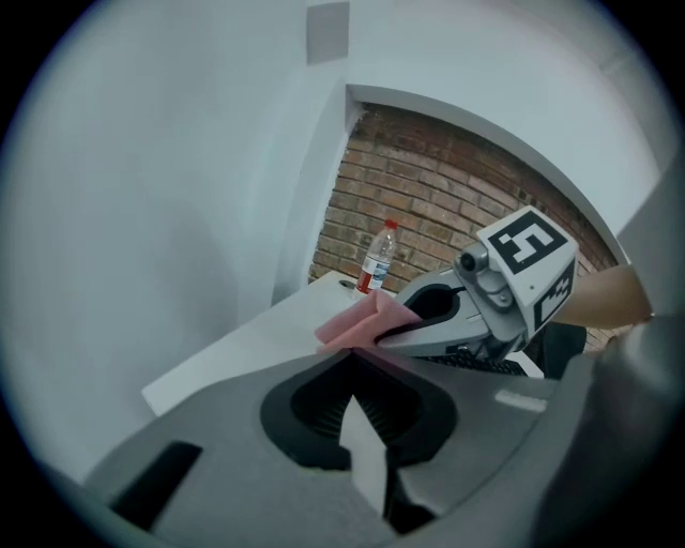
Q1. How big is the depth gap between pixel (305, 153) and the pink cloth located at (364, 320)? Report lengths in inches. No need to be exact.
A1. 10 inches

Q2. which is deeper pixel (367, 231) or pixel (210, 221)
A2. pixel (367, 231)

Q3. the camera and pixel (362, 263) less than 60 inches apart?
A3. yep

Q4. Pixel (399, 147) or pixel (305, 333): which one is nearer the camera?
A4. pixel (305, 333)

Q5. distance camera pixel (471, 182)
Report lengths in inches. No need to be exact.
A5. 18 inches

Q6. What's the straight distance from pixel (210, 221) over to the pink cloth located at (364, 320)? Report lengths in inches. No need to be exact.
A6. 16 inches

